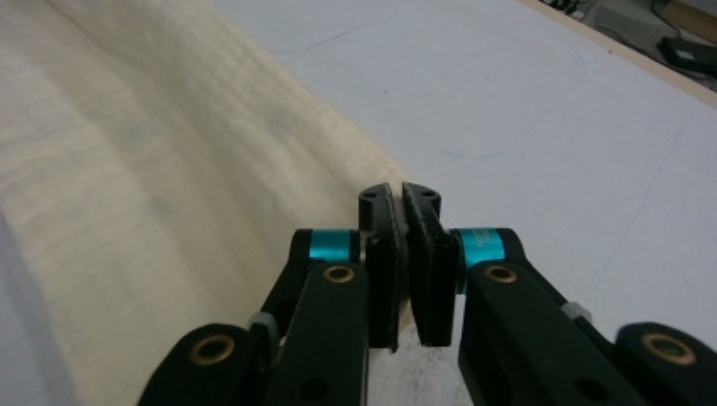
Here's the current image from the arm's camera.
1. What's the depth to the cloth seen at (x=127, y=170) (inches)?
The depth is 6.4 in.
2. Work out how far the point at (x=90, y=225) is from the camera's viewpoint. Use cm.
Roughly 14.7 cm from the viewpoint.
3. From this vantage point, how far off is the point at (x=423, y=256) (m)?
Roughly 0.081 m.
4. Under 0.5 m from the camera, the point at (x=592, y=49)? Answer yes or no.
yes
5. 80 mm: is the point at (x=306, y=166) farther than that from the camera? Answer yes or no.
yes
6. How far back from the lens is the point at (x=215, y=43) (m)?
Maybe 0.171 m.
